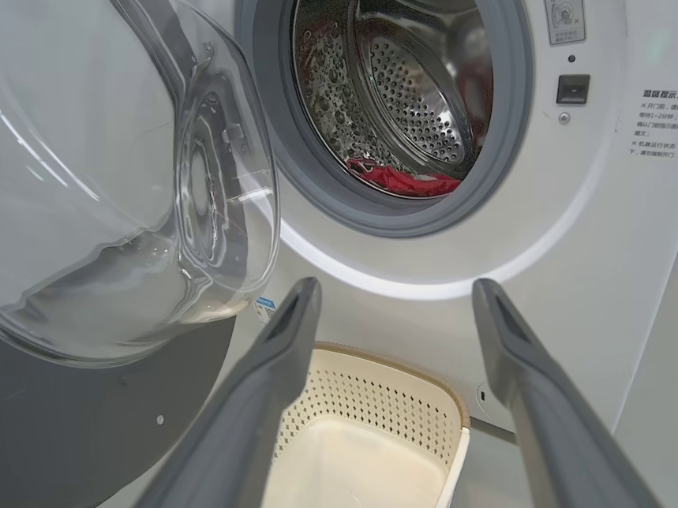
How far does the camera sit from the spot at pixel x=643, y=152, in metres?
0.239m

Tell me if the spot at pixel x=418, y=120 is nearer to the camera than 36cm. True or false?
False

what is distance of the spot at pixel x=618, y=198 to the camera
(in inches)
10.4in

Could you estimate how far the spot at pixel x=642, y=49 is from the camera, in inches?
8.4in

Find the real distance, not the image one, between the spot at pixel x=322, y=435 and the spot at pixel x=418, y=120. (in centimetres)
56.4cm

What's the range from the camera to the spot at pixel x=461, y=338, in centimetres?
43.5cm

